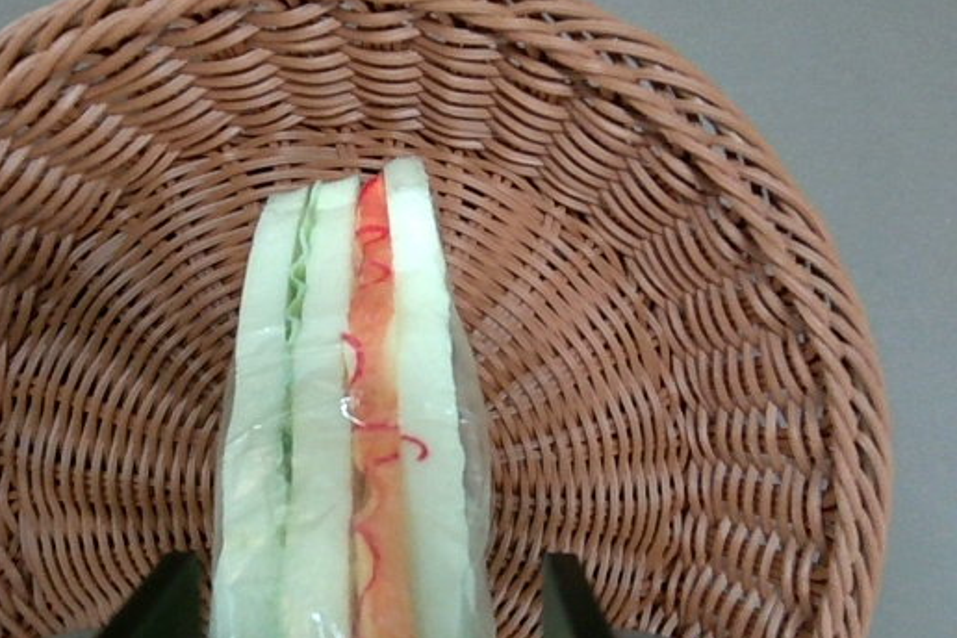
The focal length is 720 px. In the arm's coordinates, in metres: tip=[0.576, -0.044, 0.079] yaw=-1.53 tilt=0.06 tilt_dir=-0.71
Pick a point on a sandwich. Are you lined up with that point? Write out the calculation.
Sandwich: at (358, 486)
Spot straight below the gripper: (376, 577)
Error right in the image ≈ -0.002 m
Error up in the image ≈ 0.029 m
Image right, in the arm's axes = (cos(yaw), sin(yaw)) = (cos(-1.53), sin(-1.53)) = (0.041, -0.999)
Image up, in the arm's axes = (-sin(yaw), cos(yaw)) = (0.999, 0.041)
Move = error right · image right + error up · image up = -0.002 · (0.041, -0.999) + 0.029 · (0.999, 0.041) = (0.029, 0.003) m
Goal = tip + move = (0.576, -0.044) + (0.029, 0.003) = (0.605, -0.041) m
Length of the move = √(0.029² + 0.003²) = 0.029 m
Lined up (within 0.02 m)? 0.029 ≥ 0.02, so no
